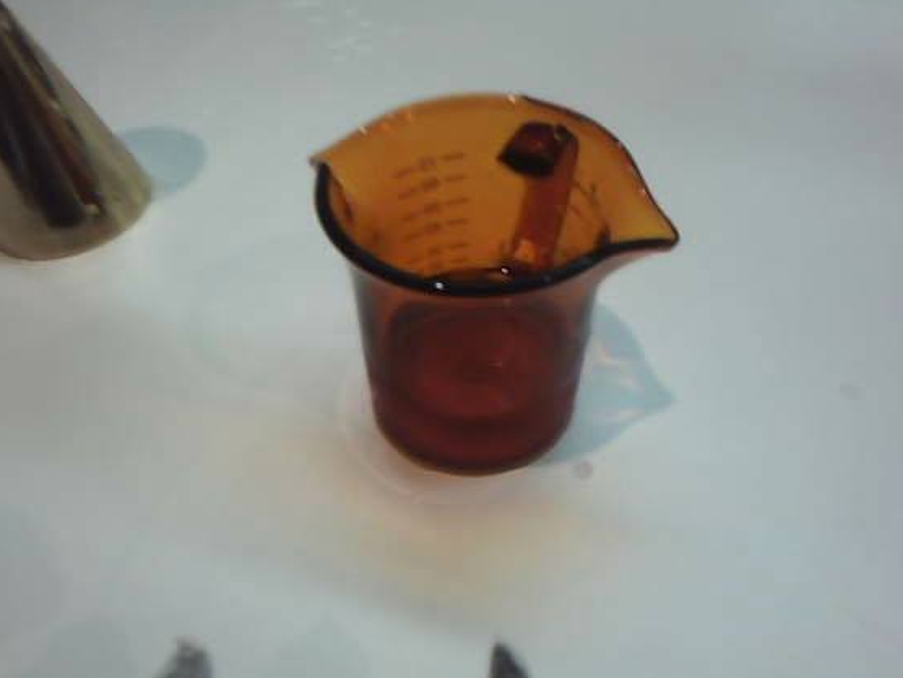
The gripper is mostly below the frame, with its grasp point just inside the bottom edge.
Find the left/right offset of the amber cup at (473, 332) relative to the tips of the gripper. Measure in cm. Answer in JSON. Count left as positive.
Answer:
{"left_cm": -1.7}
